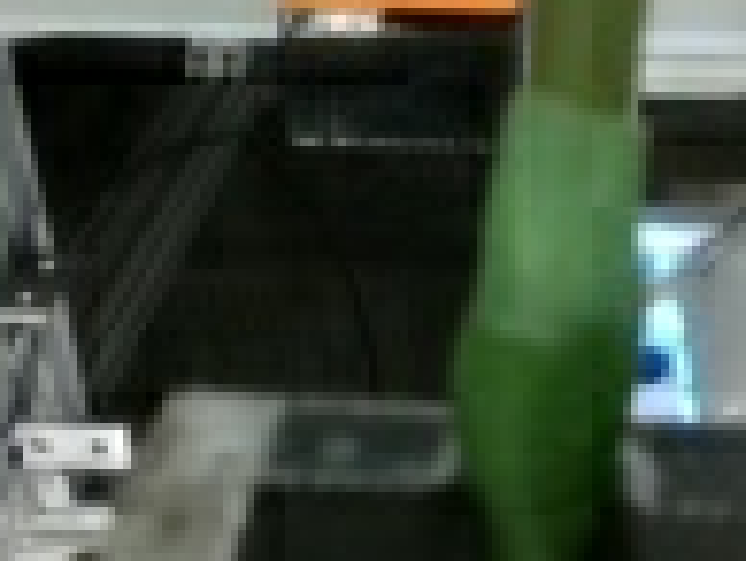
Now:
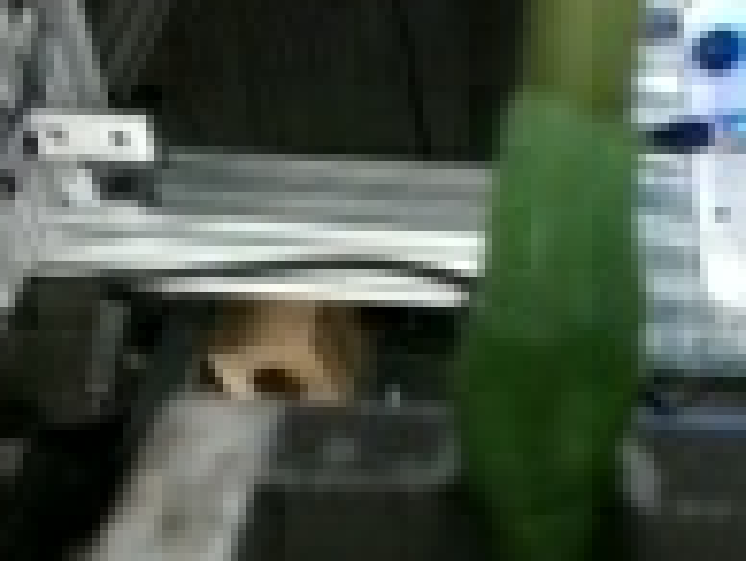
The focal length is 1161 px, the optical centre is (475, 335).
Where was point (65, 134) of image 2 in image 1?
[48, 445]
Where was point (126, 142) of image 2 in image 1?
[105, 450]
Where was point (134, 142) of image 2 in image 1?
[112, 449]
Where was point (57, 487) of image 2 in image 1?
out of view
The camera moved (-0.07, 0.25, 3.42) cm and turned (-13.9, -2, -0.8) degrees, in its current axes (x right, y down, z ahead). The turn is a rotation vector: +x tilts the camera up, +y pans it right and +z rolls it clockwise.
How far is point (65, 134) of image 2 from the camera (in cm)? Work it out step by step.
In image 1: (48, 445)
Lens distortion: small
Without the rotation = (48, 445) rotated by (13.9, 2, 0.8) degrees = (91, 156)
Parallax in x = 91 - 65 = 26 px
Pixels from centre = 91 - 475 = -384 px
Depth = (focal length * move right - pixels from centre * move ahead) / parallax = (1161 * (-0.07) - (-384) * 3.42) / 26 = (-81.27 - (-1313.28)) / 26 = 1232.01 / 26 = 47.4 cm
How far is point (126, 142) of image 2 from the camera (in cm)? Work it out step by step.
In image 1: (105, 450)
Lens distortion: small
Without the rotation = (105, 450) rotated by (13.9, 2, 0.8) degrees = (148, 162)
Parallax in x = 148 - 126 = 22 px
Pixels from centre = 148 - 475 = -327 px
Depth = (focal length * move right - pixels from centre * move ahead) / parallax = (1161 * (-0.07) - (-327) * 3.42) / 22 = (-81.27 - (-1118.34)) / 22 = 1037.07 / 22 = 47.1 cm
